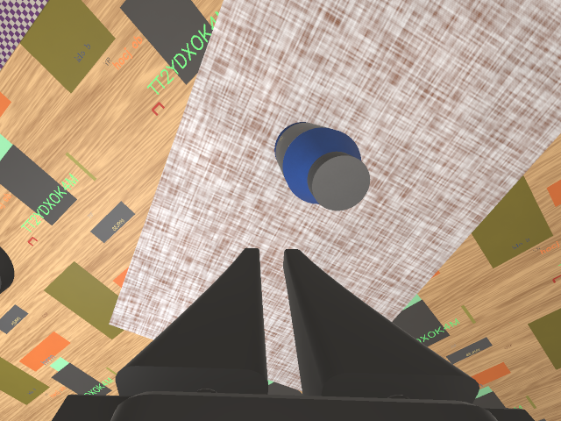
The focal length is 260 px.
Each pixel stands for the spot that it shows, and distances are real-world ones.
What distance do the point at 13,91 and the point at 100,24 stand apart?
0.104m

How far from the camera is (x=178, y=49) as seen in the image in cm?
21.1

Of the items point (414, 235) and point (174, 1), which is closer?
point (174, 1)

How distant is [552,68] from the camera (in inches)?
10.08

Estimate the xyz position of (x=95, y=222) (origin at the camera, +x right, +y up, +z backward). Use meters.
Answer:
(-0.205, -0.013, -0.258)

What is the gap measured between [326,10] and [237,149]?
0.133 metres

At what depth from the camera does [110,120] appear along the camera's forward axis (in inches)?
8.81

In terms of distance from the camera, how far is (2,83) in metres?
0.201

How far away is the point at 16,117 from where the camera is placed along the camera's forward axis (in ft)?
0.694

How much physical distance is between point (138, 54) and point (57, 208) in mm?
181

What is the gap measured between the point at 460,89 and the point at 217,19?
21.9cm

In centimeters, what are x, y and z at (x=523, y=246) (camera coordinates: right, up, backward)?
(26.1, -4.0, -32.5)

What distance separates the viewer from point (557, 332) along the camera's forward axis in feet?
1.252

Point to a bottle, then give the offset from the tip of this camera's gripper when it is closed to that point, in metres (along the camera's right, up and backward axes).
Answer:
[322,168], offset (0.025, 0.042, -0.021)

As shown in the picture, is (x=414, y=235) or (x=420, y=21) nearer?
(x=420, y=21)

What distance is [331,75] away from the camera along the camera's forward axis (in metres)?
0.235

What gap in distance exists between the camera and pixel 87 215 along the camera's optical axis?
0.254 m

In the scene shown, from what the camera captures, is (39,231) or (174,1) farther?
(39,231)
